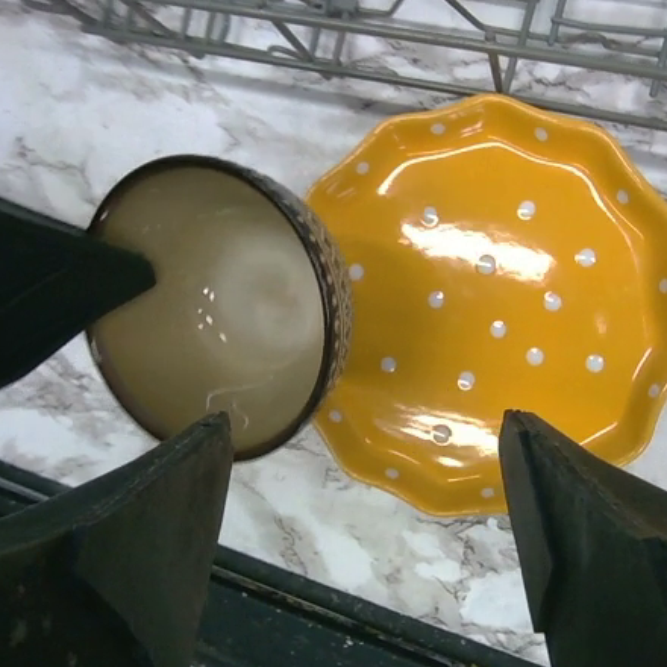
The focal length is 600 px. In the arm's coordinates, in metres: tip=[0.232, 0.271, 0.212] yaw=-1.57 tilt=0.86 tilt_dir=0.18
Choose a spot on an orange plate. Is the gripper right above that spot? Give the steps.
Orange plate: at (514, 253)
Where the gripper would land: (447, 379)
Gap right in the picture: about 0.033 m
Gap up in the picture: about 0.060 m
Picture right, in the arm's axes = (cos(yaw), sin(yaw)) = (cos(-1.57), sin(-1.57)) = (0.001, -1.000)
Picture up, in the arm's axes = (-sin(yaw), cos(yaw)) = (1.000, 0.001)
Move = gap right * picture right + gap up * picture up = 0.033 * (0.001, -1.000) + 0.060 * (1.000, 0.001) = (0.060, -0.033) m
Goal = tip + move = (0.232, 0.271) + (0.060, -0.033) = (0.292, 0.238) m
Distance to move = sqrt(0.060^2 + (-0.033)^2) = 0.068 m
Lined up (within 0.02 m)? 0.068 >= 0.02, so no
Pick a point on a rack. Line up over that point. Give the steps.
Rack: at (602, 41)
Where the gripper would land: (447, 379)
Gap right in the picture: about 0.080 m
Gap up in the picture: about 0.173 m
Picture right, in the arm's axes = (cos(yaw), sin(yaw)) = (cos(-1.57), sin(-1.57)) = (0.001, -1.000)
Picture up, in the arm's axes = (-sin(yaw), cos(yaw)) = (1.000, 0.001)
Move = gap right * picture right + gap up * picture up = 0.080 * (0.001, -1.000) + 0.173 * (1.000, 0.001) = (0.173, -0.080) m
Goal = tip + move = (0.232, 0.271) + (0.173, -0.080) = (0.405, 0.191) m
Distance to move = sqrt(0.173^2 + (-0.080)^2) = 0.191 m
Lined up already (within 0.02 m)? 0.191 >= 0.02, so no
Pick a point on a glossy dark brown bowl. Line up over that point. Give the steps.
Glossy dark brown bowl: at (241, 329)
Where the gripper would land: (447, 379)
Gap right in the picture: about -0.083 m
Gap up in the picture: about 0.026 m
Picture right, in the arm's axes = (cos(yaw), sin(yaw)) = (cos(-1.57), sin(-1.57)) = (0.001, -1.000)
Picture up, in the arm's axes = (-sin(yaw), cos(yaw)) = (1.000, 0.001)
Move = gap right * picture right + gap up * picture up = -0.083 * (0.001, -1.000) + 0.026 * (1.000, 0.001) = (0.026, 0.083) m
Goal = tip + move = (0.232, 0.271) + (0.026, 0.083) = (0.258, 0.354) m
Distance to move = sqrt(0.026^2 + 0.083^2) = 0.087 m
Lined up already (within 0.02 m)? 0.087 >= 0.02, so no
